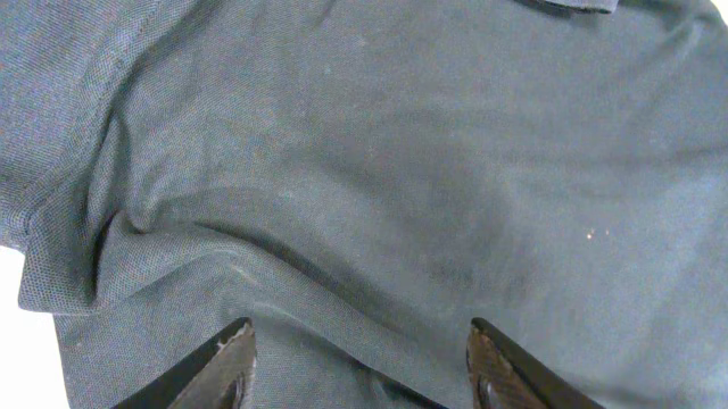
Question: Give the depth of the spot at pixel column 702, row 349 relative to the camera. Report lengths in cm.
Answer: 32.0

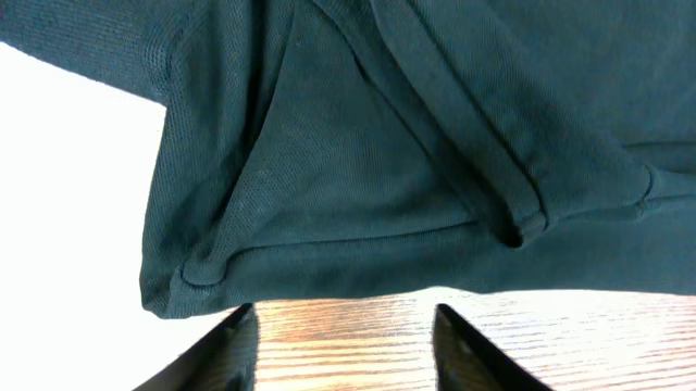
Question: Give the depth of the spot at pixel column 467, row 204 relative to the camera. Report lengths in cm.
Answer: 15.7

